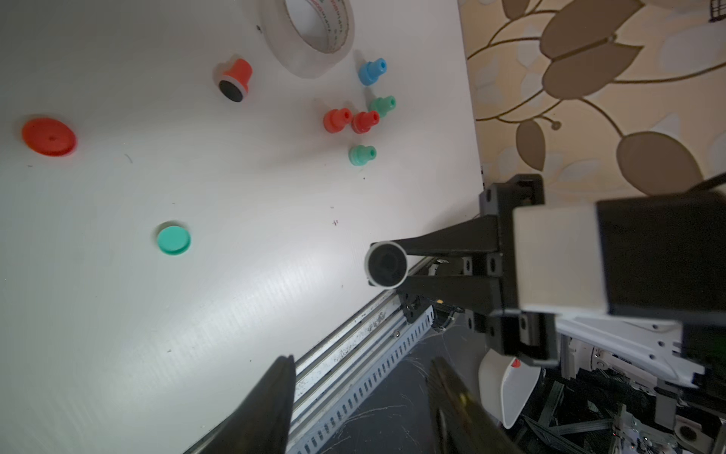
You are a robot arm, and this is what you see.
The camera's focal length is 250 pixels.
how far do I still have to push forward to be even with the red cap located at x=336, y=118 11.0 in
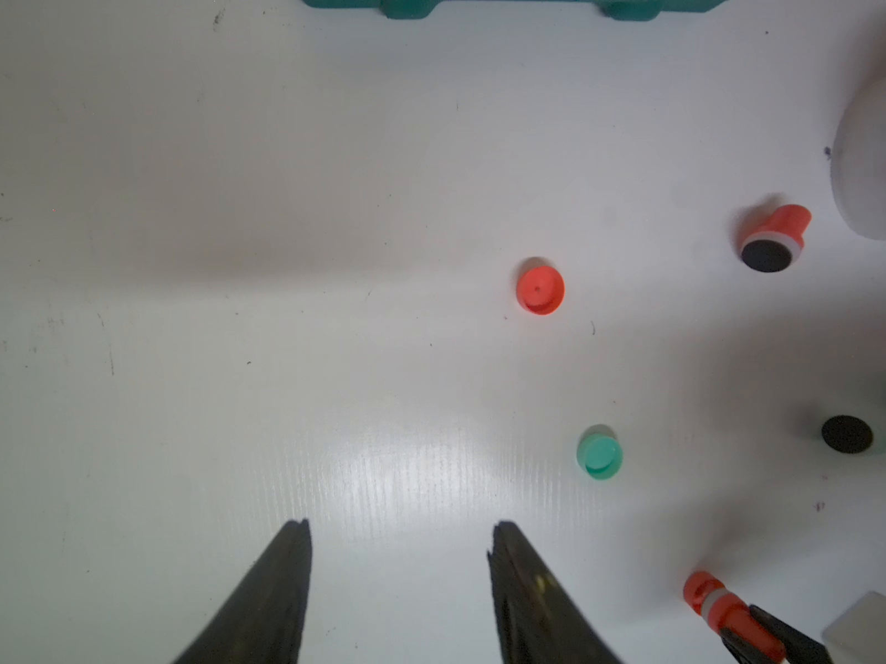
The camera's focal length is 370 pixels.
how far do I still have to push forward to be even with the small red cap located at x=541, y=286 5.6 in
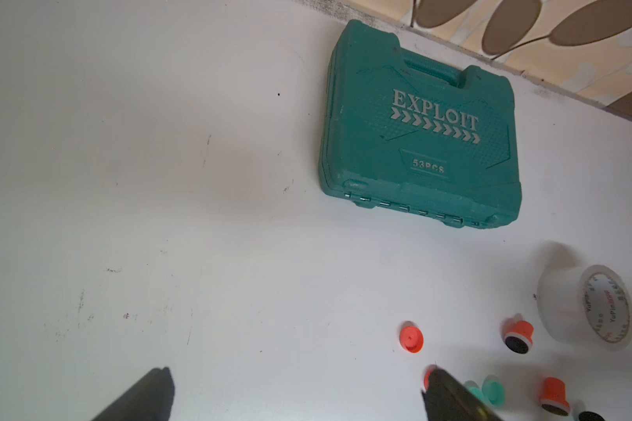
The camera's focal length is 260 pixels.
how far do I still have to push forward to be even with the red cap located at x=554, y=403 5.2 in
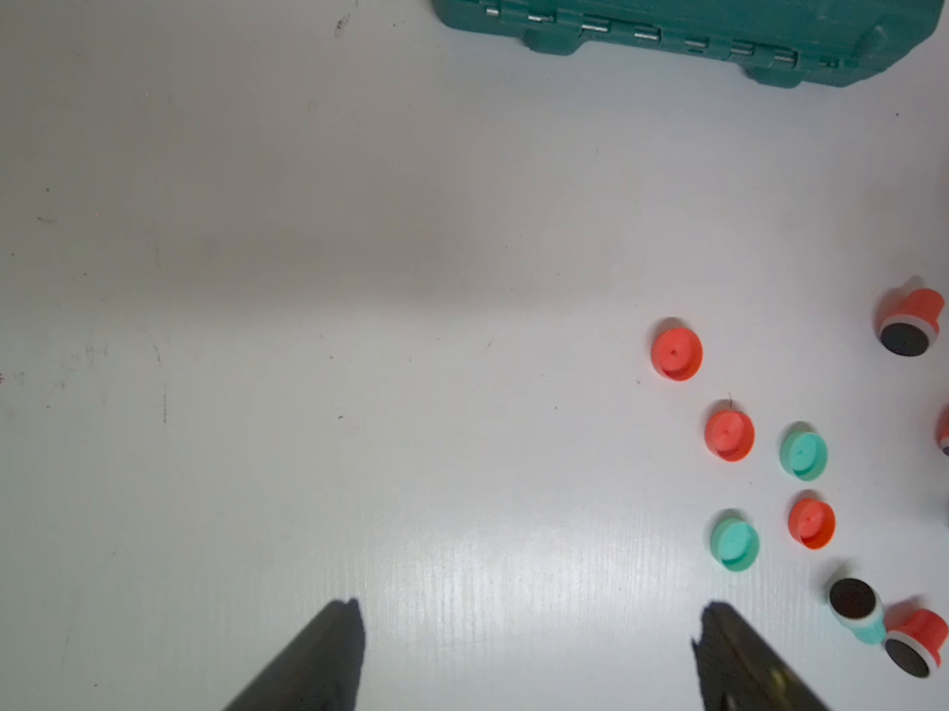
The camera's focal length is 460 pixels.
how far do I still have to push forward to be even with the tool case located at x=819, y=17 7.3 in
